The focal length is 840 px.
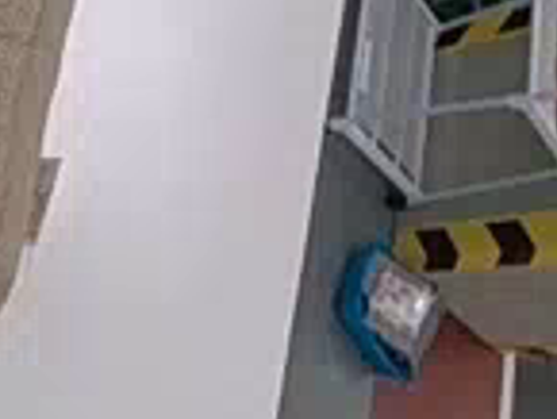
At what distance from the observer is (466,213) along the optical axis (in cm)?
213.4

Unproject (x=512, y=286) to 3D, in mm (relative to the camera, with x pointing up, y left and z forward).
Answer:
(-202, -595, 2214)

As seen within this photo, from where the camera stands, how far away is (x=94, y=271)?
252mm

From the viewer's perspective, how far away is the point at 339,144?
2.077m

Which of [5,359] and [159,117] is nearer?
[5,359]

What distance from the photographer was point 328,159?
2.027 meters

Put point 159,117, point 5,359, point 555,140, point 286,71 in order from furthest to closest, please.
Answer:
point 555,140 > point 286,71 > point 159,117 > point 5,359

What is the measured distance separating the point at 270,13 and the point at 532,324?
7.436ft

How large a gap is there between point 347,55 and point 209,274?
187.1cm

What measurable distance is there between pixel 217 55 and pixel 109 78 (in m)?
0.058

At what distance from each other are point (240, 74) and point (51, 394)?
149mm

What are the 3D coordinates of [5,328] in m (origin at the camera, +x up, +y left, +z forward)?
(-0.033, 0.076, 0.223)

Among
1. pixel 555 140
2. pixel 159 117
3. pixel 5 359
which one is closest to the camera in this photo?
pixel 5 359

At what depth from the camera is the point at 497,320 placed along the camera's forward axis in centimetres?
247.3

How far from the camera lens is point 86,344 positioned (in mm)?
245

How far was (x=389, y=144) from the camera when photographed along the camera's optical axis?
2.122m

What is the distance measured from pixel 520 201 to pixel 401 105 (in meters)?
0.388

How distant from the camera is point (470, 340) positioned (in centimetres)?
265.2

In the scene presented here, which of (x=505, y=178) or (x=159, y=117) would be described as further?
(x=505, y=178)

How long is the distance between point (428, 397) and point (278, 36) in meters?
2.126

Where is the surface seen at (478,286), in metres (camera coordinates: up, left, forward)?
(-0.206, -0.517, 2.251)

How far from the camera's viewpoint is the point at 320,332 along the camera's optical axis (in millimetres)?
1922

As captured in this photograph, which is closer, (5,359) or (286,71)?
(5,359)
